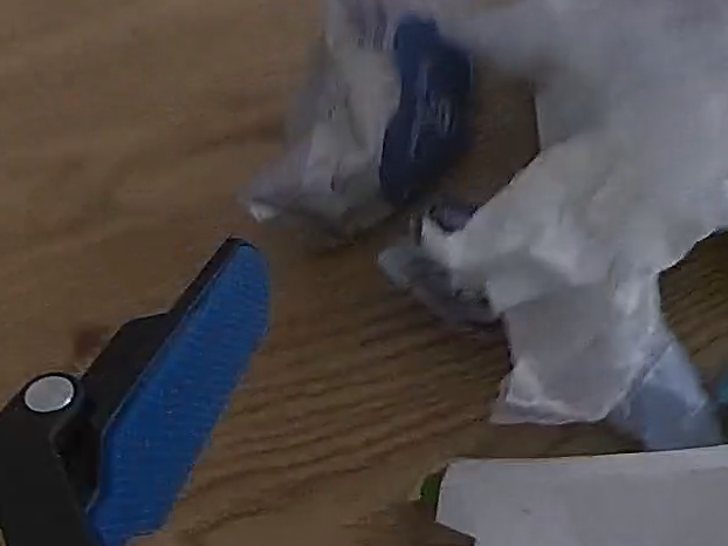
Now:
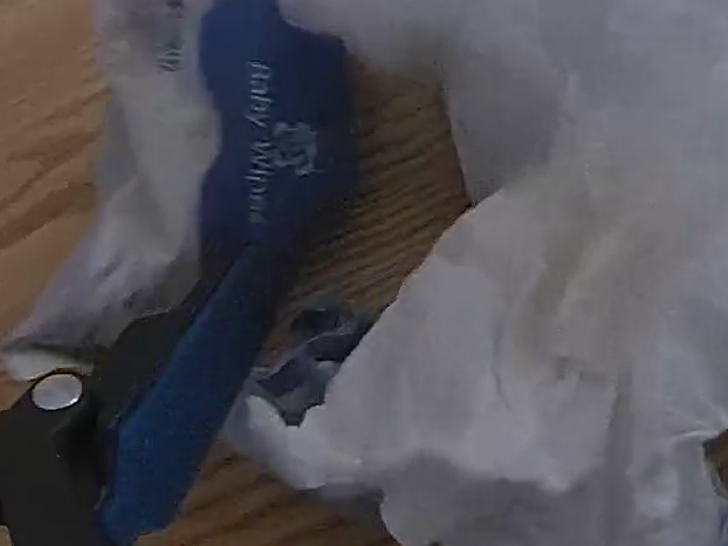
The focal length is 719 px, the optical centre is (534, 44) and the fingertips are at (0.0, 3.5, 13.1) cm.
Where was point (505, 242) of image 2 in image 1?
[571, 163]
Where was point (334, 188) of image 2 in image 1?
[452, 143]
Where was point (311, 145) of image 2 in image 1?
[448, 113]
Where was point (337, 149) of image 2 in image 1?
[459, 119]
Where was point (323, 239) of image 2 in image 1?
[442, 170]
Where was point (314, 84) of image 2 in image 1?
[453, 78]
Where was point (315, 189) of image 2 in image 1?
[442, 142]
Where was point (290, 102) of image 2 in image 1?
[439, 85]
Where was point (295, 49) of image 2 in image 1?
[444, 55]
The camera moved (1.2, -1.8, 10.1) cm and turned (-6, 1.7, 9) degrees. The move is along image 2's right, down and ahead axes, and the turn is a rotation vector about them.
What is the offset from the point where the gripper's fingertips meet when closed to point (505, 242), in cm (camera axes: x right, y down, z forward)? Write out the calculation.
In image 1: (571, 163)
Lens distortion: small
Without the rotation = (571, 163) rotated by (6, -1.7, -9) degrees = (561, 81)
Disparity in y = 81 − 242 = -161 px
Pixels from centre = 81 − 44 = 37 px
Depth = (focal length × move down − pixels from centre × move ahead) ÷ disparity = (719 × (-1.8) − 37 × 10.1) ÷ (-161) = (-1294.2 − 373.7) ÷ (-161) = -1667.9 ÷ (-161) = 10.4 cm
Right of the camera = (x − centre x) × depth ÷ focal length = (505 − 534) × 10.4 ÷ 719 = -0.4 cm
Down from the camera = (y − centre y) × depth ÷ focal length = (242 − 44) × 10.4 ÷ 719 = 2.9 cm
Offset = (right, down, depth) − fingertips = (-0.4, 2.9, 10.4) − (0.0, 3.5, 13.1) = (-0.4, -0.6, -2.7) cm
Is that point where the fingertips would close? maybe
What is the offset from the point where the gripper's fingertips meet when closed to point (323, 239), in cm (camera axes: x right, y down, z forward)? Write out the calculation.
In image 1: (442, 170)
Lens distortion: noticeable, but triangulation still works here
Without the rotation = (442, 170) rotated by (6, -1.7, -9) degrees = (437, 108)
Disparity in y = 108 − 239 = -131 px
Pixels from centre = 108 − 44 = 64 px
Depth = (focal length × move down − pixels from centre × move ahead) ÷ disparity = (719 × (-1.8) − 64 × 10.1) ÷ (-131) = (-1294.2 − 646.4) ÷ (-131) = -1940.6 ÷ (-131) = 14.8 cm
Right of the camera ≈ -4.6 cm
Down from the camera ≈ 4.2 cm
Offset = (right, down, depth) − fingertips = (-4.6, 4.2, 14.8) − (0.0, 3.5, 13.1) = (-4.6, 0.7, 1.7) cm
Is that point where the fingertips would close? no
